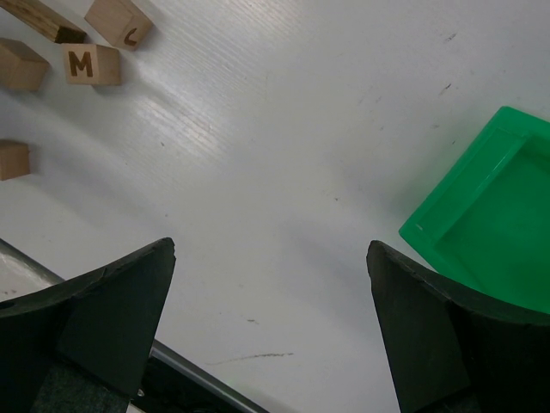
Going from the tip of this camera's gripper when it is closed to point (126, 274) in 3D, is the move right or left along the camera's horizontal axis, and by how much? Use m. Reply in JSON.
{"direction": "left", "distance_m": 0.043}

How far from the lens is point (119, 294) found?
0.10m

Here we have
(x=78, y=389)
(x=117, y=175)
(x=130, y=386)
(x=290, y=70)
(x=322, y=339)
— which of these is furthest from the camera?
(x=322, y=339)

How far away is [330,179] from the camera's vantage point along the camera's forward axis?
0.969 feet

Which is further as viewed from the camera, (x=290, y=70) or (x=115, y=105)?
(x=115, y=105)

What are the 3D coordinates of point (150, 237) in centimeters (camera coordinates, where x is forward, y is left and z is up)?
(33.5, 13.0, -3.3)

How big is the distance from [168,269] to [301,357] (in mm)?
263

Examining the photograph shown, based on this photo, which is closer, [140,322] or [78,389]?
[78,389]

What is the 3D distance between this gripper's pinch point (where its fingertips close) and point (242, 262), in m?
0.19

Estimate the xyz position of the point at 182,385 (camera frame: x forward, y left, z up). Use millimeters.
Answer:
(381, 113, -204)

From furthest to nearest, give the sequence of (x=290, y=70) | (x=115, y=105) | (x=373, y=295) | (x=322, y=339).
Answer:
(x=322, y=339) → (x=115, y=105) → (x=290, y=70) → (x=373, y=295)

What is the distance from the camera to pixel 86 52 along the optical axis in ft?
0.85

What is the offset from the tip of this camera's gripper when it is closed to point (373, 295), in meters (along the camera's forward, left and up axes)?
(-0.010, -0.043, -0.019)

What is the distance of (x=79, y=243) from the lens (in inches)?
13.65

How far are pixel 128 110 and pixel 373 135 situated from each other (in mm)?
214

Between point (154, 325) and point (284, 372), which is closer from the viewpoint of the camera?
point (154, 325)

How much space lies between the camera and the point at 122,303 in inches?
4.06

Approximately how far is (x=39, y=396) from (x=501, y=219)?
12.72 inches

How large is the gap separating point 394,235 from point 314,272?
0.271 feet

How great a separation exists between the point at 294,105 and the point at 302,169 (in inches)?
2.15

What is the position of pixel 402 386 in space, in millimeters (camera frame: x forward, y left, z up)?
(105, -38, -57)

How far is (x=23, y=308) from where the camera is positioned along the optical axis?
74 millimetres

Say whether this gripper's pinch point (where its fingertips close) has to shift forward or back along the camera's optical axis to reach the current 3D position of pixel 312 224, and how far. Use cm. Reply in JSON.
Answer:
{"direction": "forward", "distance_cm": 16.1}

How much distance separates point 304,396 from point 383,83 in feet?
1.09

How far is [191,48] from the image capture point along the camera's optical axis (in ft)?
0.91

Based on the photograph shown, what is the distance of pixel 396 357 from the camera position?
0.361 feet

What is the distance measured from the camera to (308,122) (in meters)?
0.28
